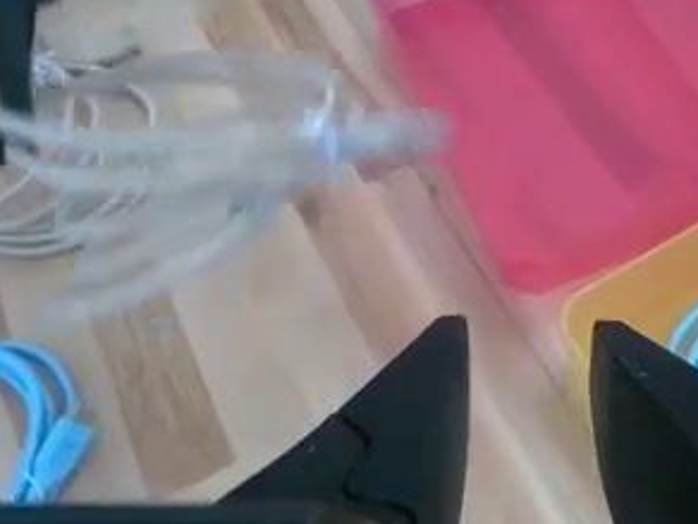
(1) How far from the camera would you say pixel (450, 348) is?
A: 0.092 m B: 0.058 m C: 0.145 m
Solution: A
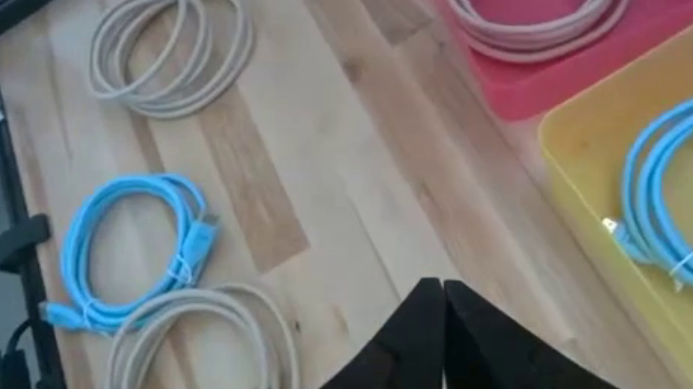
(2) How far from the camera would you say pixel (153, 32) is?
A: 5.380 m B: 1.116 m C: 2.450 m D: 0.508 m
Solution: D
